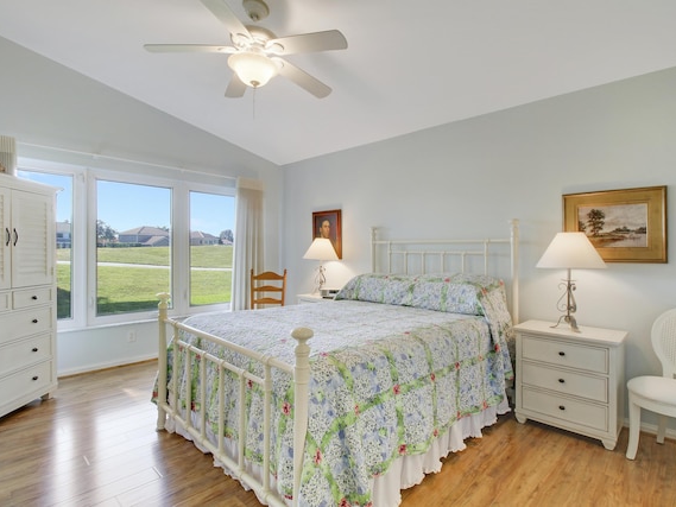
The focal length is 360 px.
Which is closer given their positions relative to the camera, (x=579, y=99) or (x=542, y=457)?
(x=542, y=457)

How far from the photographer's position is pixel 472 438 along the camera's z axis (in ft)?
7.80

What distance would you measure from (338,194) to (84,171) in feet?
8.63

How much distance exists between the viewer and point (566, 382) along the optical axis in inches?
93.6

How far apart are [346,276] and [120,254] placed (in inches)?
97.2

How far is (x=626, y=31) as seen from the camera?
6.94ft

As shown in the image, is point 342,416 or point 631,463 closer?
point 342,416

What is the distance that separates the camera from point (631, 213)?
97.9 inches

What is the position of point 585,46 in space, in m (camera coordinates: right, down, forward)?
(1.55, -1.30, 2.27)

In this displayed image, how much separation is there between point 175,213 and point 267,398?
3257 mm

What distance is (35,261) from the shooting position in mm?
2837

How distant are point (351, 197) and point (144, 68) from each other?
237 centimetres

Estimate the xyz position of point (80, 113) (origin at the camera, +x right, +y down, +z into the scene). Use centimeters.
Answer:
(-248, -135, 350)

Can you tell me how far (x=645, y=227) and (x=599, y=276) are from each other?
430 millimetres

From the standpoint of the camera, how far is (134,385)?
130 inches

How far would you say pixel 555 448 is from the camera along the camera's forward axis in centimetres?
227

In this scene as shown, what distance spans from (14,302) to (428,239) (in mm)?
3404

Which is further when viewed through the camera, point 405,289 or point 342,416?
point 405,289

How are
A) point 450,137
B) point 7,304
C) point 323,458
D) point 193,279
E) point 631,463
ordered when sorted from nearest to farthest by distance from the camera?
point 323,458 < point 631,463 < point 7,304 < point 450,137 < point 193,279

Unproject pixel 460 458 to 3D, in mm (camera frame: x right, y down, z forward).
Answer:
(728, 1220, 2149)

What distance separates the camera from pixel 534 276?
2.92m

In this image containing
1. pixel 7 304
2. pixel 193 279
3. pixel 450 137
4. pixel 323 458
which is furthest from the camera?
pixel 193 279

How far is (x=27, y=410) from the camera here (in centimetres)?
278
